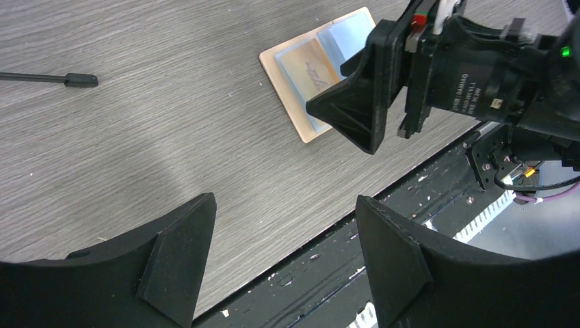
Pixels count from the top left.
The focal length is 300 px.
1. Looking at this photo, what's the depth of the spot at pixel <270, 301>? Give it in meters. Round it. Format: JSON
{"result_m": 0.30}
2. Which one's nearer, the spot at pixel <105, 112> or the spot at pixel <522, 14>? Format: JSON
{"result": "spot at pixel <105, 112>"}
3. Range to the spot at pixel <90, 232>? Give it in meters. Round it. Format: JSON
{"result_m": 0.24}
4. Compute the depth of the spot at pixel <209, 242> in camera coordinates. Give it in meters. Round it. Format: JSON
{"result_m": 0.14}
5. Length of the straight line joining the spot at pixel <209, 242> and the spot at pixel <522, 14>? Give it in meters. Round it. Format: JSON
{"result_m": 0.61}
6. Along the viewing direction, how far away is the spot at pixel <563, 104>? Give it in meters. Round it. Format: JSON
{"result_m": 0.15}
